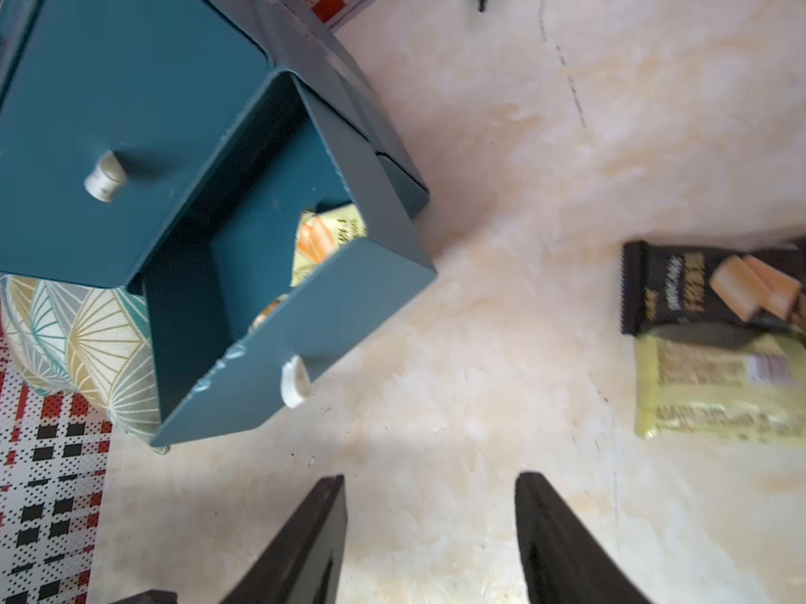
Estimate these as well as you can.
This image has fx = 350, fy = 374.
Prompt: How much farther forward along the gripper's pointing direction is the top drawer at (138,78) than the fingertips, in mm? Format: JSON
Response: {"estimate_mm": 122}

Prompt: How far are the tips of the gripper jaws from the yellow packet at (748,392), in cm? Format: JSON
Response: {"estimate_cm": 15.3}

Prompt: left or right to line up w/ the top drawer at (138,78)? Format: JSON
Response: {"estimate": "left"}

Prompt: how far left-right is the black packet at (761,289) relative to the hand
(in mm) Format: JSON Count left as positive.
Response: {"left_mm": -158}

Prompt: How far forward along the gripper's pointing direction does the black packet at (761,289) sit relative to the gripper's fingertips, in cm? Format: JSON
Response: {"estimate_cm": 8.8}

